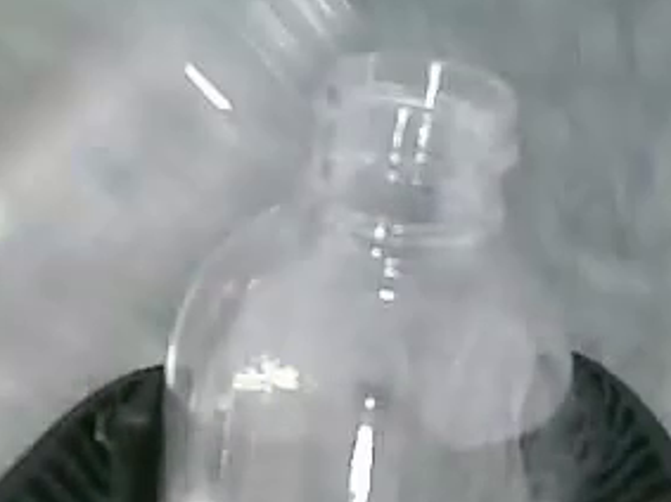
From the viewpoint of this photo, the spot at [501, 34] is 21 centimeters away.
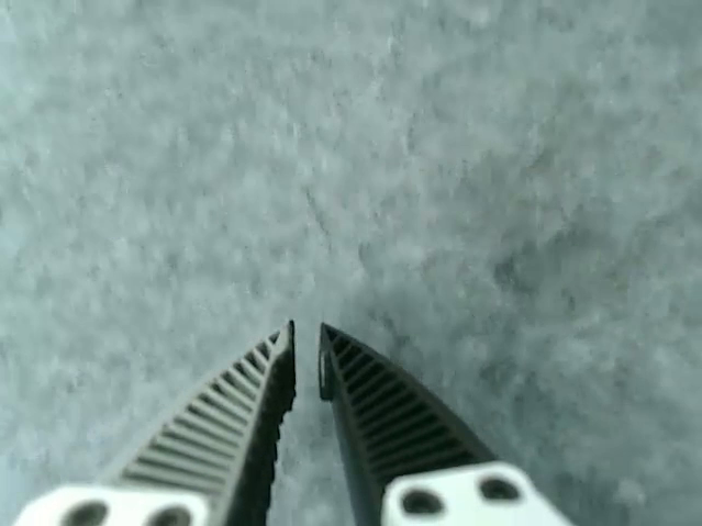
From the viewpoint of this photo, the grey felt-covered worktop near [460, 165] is 16 centimeters away.
